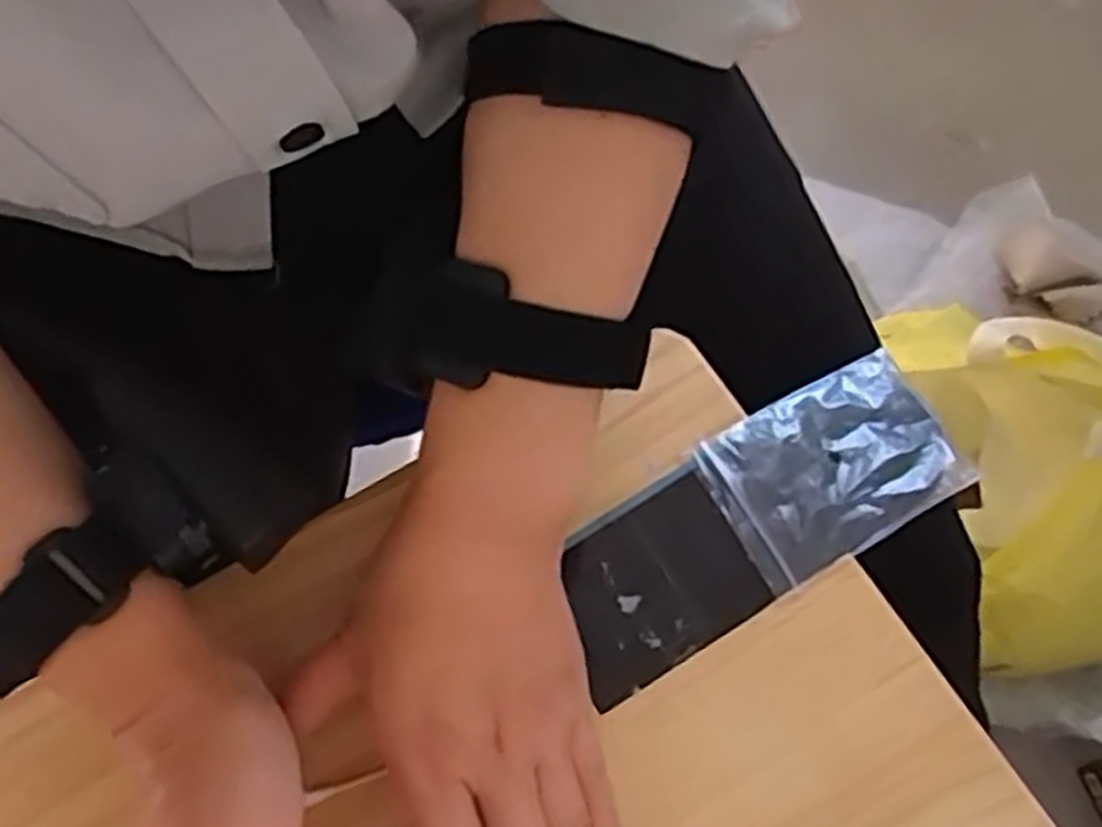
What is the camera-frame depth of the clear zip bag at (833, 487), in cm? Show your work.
Edge pixels: (734, 534), (939, 420)
True span across the line of sight ~ 9.2 cm
Span in the image = sqrt((939 - 734)**2 + (534 - 420)**2) = 235 px
Focal length ~ 950 px
Depth = focal length * true span / span in the image = 950 * 9.2 / 235 = 37.2 cm
